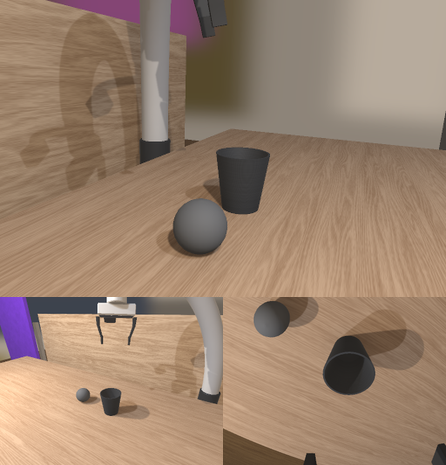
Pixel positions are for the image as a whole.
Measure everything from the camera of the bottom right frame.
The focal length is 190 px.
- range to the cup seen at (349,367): 391 mm.
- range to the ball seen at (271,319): 293 mm.
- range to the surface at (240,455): 2408 mm.
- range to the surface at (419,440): 572 mm.
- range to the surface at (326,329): 367 mm.
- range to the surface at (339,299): 330 mm.
